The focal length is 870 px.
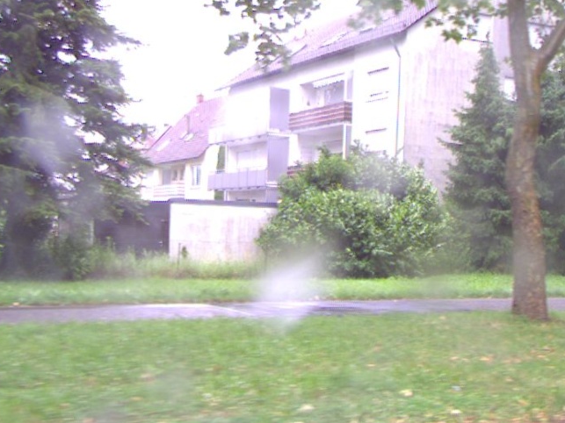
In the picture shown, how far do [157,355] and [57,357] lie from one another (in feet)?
3.06

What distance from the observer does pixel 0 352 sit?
26.1ft

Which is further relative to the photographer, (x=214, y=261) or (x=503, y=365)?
(x=214, y=261)

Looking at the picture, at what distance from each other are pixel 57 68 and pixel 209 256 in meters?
8.04

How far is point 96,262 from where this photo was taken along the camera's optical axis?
2512cm

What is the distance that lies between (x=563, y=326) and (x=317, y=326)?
368 cm

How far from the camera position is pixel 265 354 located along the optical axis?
29.0ft

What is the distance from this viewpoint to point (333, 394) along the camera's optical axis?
7.24m

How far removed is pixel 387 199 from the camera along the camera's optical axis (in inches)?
1196

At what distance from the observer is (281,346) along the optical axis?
9.29 meters

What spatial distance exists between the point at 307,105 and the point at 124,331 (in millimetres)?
37325

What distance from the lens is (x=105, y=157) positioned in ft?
80.5

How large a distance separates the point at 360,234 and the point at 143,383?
880 inches

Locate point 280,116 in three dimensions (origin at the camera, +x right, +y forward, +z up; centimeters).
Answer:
(-16, 4884, 510)

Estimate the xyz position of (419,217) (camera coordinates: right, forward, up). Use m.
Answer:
(4.89, 31.26, -0.22)

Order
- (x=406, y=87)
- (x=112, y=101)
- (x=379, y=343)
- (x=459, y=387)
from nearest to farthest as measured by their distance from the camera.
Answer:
(x=459, y=387) < (x=379, y=343) < (x=112, y=101) < (x=406, y=87)

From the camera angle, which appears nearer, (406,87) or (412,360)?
(412,360)

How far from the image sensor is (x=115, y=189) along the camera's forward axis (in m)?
22.5

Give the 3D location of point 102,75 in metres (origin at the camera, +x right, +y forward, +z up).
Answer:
(-4.76, 22.77, 3.45)

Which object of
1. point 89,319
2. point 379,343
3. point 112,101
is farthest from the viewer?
point 112,101

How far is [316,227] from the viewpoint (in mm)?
29453

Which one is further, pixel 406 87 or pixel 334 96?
pixel 334 96

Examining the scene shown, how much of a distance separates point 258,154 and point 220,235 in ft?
66.2
